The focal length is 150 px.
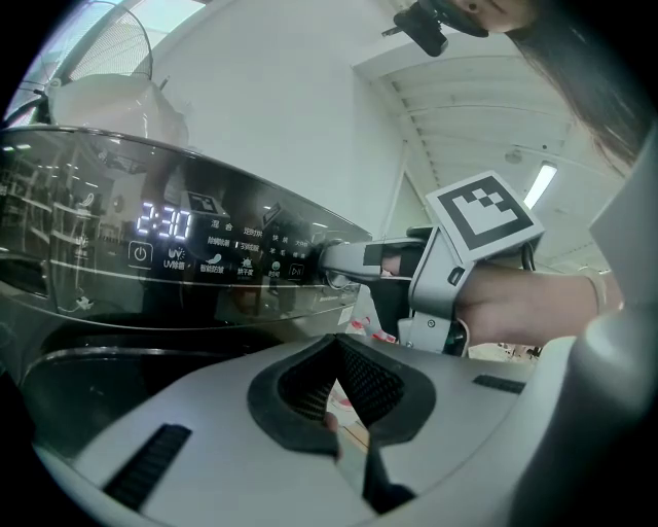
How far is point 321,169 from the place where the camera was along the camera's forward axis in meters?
0.985

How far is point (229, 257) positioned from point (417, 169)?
2884mm

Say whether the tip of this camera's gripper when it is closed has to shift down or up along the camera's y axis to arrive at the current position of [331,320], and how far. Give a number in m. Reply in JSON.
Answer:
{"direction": "down", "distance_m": 0.040}

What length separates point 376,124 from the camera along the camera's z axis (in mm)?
1199

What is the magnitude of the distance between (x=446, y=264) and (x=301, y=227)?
0.130 m

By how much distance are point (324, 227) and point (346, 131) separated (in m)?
1.290

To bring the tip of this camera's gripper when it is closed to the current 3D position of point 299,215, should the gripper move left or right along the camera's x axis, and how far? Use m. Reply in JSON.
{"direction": "left", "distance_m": 0.040}

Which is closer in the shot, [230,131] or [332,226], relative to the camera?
[332,226]

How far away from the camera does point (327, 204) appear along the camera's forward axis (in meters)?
1.123

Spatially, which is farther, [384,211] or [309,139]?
[384,211]

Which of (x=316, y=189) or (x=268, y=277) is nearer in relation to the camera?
(x=268, y=277)

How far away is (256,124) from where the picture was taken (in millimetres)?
614

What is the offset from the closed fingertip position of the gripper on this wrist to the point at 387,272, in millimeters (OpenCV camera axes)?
(40, -43, 19)

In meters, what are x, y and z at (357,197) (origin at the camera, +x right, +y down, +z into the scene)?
(0.229, -0.567, 1.323)

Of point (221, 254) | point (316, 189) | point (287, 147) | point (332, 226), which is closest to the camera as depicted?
point (221, 254)

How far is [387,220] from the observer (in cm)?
179.2

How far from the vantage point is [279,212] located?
0.436ft

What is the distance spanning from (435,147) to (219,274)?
9.165 feet

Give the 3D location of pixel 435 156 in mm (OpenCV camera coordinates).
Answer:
(1620, -1620, 1898)

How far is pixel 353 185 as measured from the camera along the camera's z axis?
124.5 centimetres

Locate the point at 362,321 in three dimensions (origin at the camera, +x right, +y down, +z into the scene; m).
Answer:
(0.241, 0.481, 1.160)

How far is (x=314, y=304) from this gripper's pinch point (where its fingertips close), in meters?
0.087

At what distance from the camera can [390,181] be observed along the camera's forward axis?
5.348 ft

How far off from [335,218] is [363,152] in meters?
1.383

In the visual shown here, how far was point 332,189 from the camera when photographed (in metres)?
1.111

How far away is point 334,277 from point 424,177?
3.066 meters

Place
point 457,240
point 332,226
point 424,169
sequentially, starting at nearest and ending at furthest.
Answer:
point 457,240
point 332,226
point 424,169
